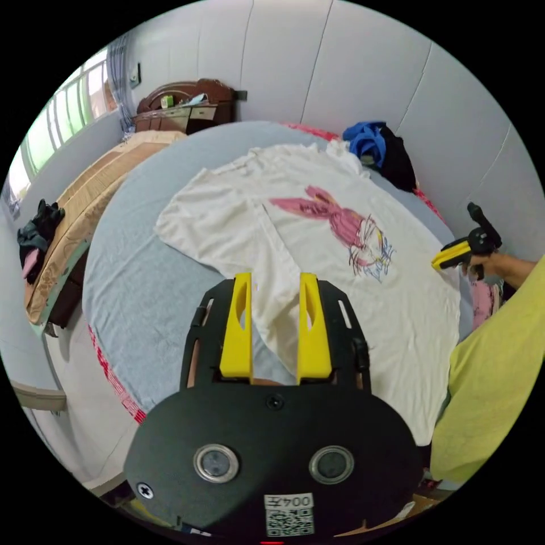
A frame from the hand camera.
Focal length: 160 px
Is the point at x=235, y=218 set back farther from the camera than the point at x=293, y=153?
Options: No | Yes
No
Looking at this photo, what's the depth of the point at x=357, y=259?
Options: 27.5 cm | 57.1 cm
27.5 cm
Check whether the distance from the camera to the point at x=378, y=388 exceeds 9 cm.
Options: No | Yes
Yes
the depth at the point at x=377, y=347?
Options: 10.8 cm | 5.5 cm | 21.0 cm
21.0 cm
